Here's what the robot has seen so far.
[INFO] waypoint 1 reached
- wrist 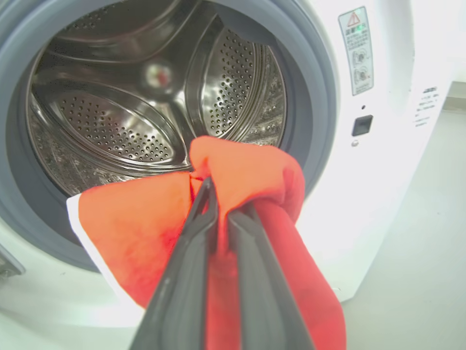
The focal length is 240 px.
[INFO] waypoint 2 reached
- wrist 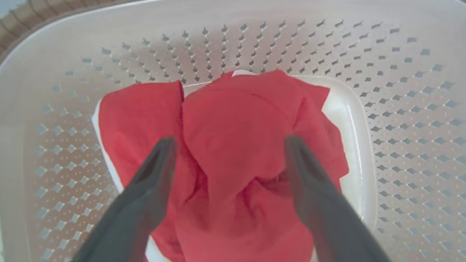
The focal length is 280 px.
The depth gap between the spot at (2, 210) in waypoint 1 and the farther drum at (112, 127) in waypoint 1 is 37.4 cm.
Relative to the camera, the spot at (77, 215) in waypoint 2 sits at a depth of 18.6 cm.
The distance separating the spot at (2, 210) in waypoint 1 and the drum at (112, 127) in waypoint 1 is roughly 41.3 cm.
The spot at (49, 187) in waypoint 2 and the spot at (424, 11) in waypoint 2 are 24.8 cm apart.
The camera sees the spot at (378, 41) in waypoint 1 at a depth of 21.5 cm.
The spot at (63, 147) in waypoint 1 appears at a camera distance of 52.5 cm.
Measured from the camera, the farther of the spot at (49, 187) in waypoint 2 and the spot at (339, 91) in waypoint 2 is the spot at (339, 91) in waypoint 2.
